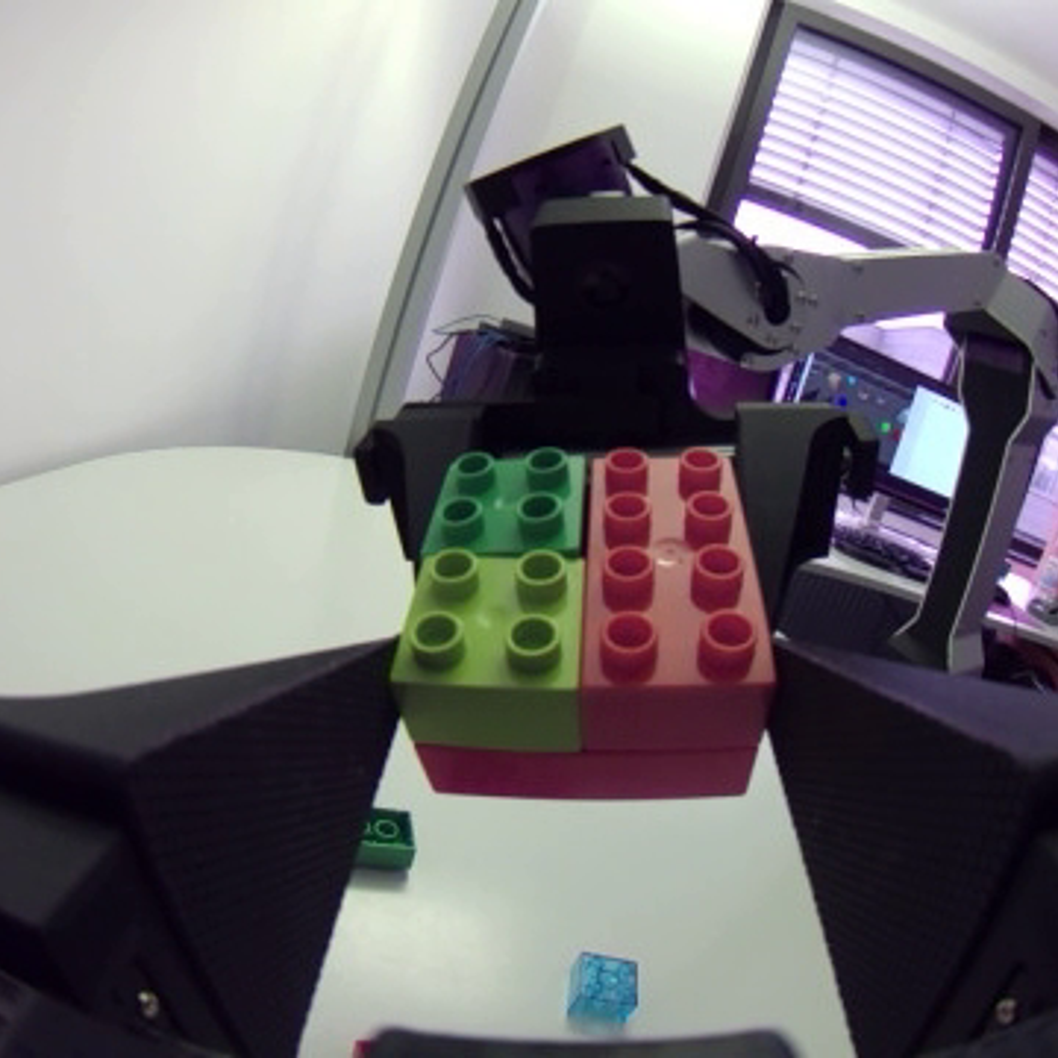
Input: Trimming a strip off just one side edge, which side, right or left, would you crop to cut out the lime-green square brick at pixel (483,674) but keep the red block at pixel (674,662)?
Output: Left.
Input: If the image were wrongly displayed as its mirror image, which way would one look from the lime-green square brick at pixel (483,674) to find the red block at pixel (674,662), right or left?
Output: Left.
